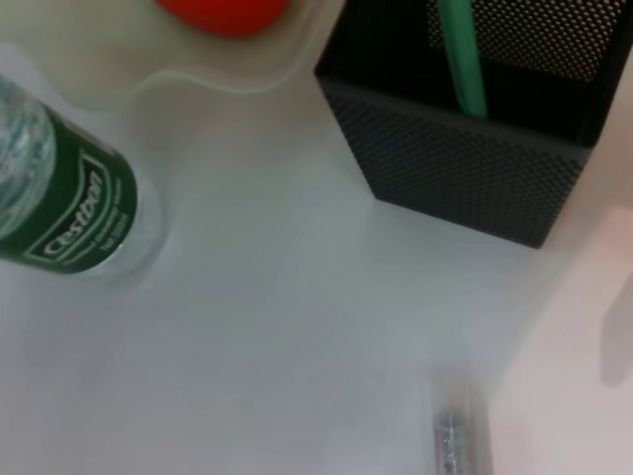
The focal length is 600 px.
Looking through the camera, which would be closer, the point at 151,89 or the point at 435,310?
the point at 435,310

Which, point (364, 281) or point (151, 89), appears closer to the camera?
point (364, 281)

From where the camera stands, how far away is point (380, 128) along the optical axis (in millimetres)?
175

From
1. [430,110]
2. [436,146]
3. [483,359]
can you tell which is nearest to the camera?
[430,110]

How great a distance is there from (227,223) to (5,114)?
10.6cm

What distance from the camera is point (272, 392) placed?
249 mm

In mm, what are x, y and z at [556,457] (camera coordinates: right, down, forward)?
(84, 79, 219)

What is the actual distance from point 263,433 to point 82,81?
19.9 cm

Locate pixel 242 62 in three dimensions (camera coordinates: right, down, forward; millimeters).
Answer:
(-38, -85, 289)

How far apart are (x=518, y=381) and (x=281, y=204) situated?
0.402 ft

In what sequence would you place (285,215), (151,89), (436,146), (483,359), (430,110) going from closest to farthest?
(430,110)
(436,146)
(483,359)
(285,215)
(151,89)

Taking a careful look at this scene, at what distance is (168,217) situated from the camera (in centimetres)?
28.0

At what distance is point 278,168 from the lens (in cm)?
27.3

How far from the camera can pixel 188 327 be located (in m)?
0.265

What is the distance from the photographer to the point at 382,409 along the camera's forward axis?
23.7 centimetres

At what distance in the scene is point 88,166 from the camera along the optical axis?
0.222 m

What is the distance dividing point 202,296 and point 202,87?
103mm

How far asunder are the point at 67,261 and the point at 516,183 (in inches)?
6.65

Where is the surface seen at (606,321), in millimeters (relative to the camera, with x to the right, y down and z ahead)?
(106, 31, 226)

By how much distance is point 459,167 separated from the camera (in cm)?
18.2

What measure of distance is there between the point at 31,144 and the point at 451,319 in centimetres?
16.4

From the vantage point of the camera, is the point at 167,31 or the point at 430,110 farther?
the point at 167,31

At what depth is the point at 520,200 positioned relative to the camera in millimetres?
190
